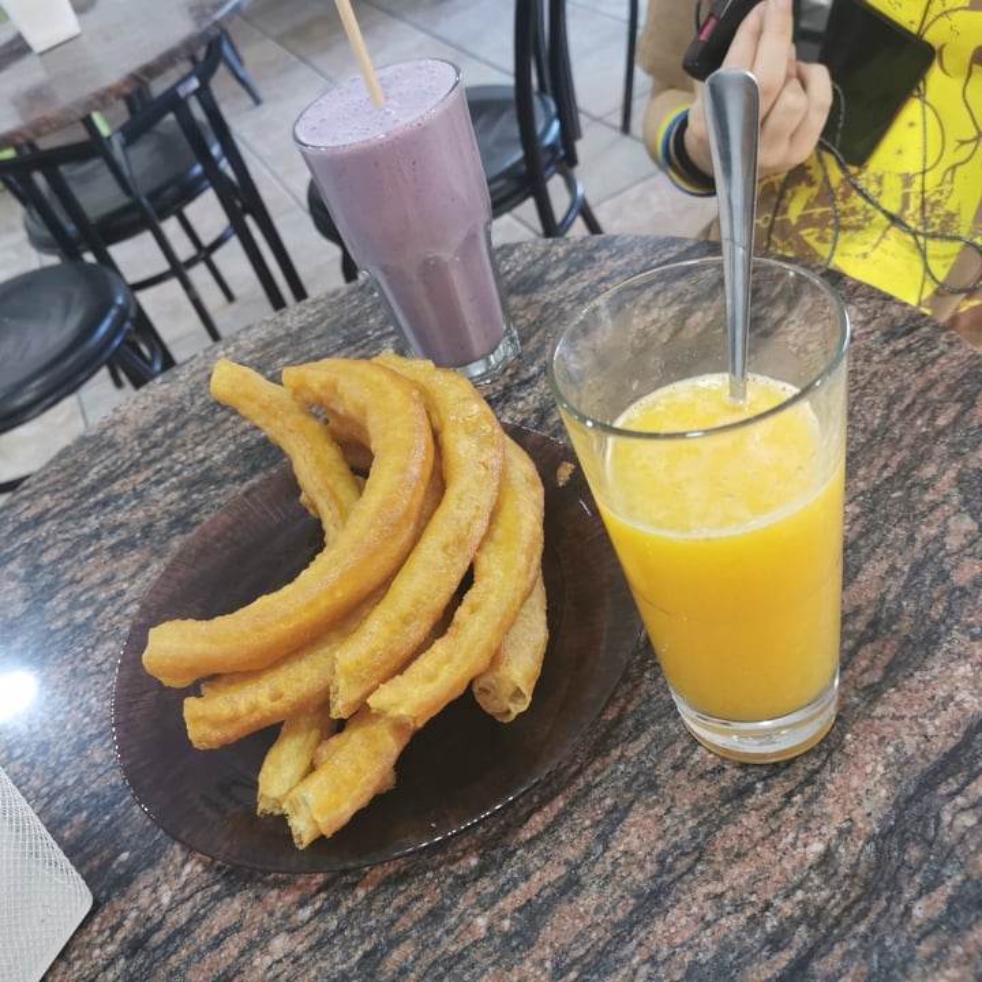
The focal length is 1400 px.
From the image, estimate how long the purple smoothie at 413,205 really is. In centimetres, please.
Around 14.1 cm

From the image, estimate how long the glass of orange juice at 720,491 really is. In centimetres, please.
Around 16.1 cm

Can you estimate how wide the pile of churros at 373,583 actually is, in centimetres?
Around 14.7 cm

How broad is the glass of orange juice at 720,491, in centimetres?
Around 7.9 cm

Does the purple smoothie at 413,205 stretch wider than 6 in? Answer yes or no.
No

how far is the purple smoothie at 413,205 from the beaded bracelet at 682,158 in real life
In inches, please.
Around 7.7 in

